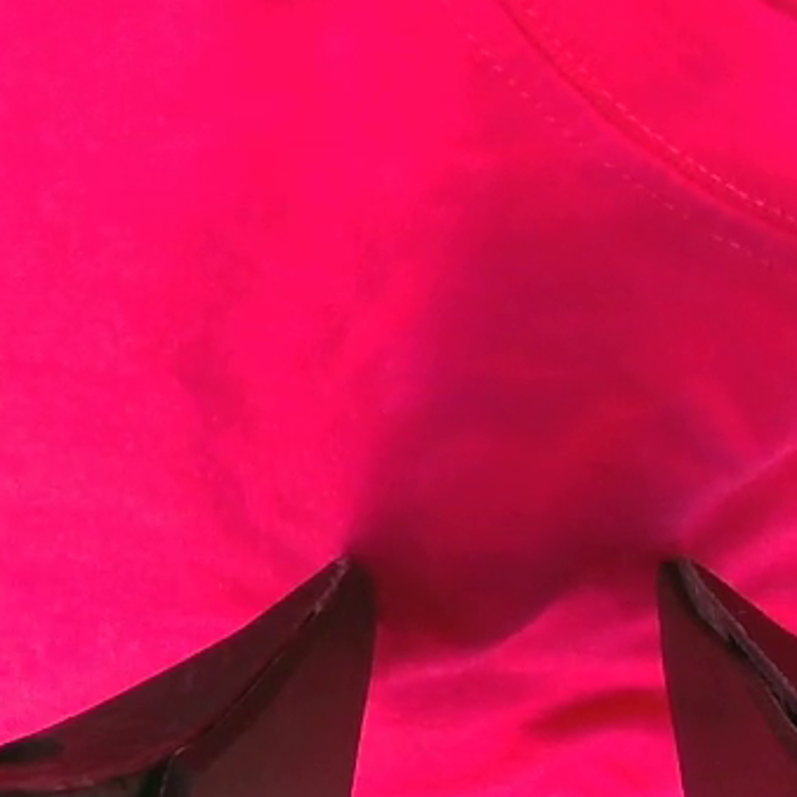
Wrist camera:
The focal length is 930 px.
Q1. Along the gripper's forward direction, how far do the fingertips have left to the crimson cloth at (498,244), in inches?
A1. Approximately 0.5 in

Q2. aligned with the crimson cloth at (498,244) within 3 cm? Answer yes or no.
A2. No

